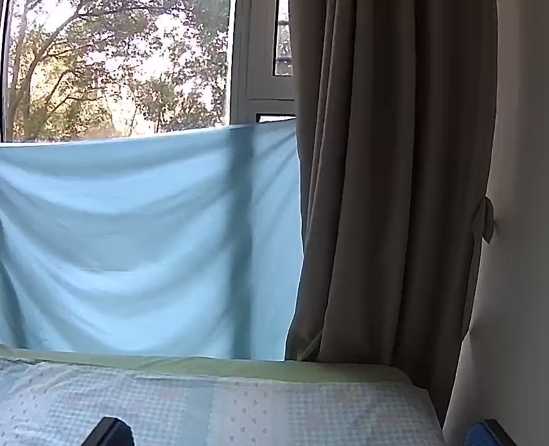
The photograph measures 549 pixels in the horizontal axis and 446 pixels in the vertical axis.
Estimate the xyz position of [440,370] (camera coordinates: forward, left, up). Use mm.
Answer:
(970, -464, -395)

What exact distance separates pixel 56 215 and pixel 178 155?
1.531ft

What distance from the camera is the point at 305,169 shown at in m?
0.971

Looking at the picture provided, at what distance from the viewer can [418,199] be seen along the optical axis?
936 mm

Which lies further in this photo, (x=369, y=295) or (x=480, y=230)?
(x=369, y=295)

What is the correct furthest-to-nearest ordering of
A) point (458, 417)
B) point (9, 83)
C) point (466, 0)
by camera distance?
point (9, 83)
point (458, 417)
point (466, 0)

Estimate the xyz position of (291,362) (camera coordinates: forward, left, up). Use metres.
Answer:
(1.026, -0.044, -0.379)

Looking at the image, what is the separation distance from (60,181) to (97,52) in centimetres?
43.6

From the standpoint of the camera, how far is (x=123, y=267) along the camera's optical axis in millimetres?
1208

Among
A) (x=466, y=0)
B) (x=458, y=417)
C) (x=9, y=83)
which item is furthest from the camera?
(x=9, y=83)

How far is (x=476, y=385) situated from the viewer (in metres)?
0.861

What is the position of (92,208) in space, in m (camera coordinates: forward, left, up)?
(1.171, 0.580, 0.070)

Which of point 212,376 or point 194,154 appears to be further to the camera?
point 194,154

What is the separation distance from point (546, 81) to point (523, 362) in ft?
2.015

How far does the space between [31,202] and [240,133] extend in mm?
740

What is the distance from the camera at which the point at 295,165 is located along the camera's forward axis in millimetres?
1127

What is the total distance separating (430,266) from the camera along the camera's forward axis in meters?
0.973

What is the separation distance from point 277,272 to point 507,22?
995 mm

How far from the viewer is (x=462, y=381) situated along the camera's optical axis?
942 mm

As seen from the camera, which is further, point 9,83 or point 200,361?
point 9,83

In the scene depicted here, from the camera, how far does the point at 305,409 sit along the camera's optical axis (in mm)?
833

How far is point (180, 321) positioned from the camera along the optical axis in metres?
1.247

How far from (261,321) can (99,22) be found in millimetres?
1138
